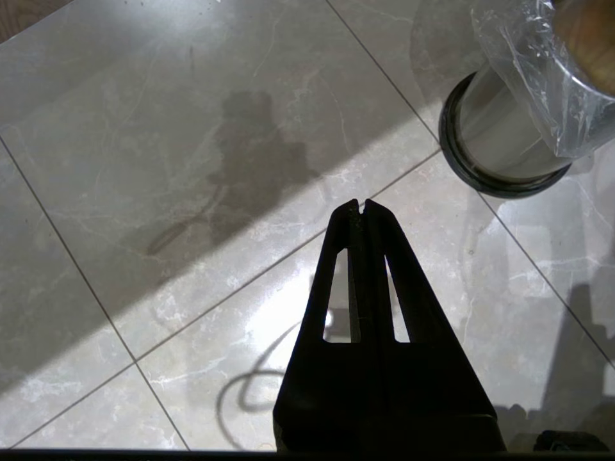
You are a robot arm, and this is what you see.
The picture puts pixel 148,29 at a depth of 75.8 centimeters.
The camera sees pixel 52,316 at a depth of 66.8 centimeters.
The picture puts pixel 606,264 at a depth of 64.0 centimeters.
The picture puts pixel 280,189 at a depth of 69.0 centimeters.
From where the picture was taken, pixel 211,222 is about 68.3 centimeters away.
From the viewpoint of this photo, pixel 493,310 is 63.7 centimeters away.
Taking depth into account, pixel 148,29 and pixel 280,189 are 38.4 centimeters apart.
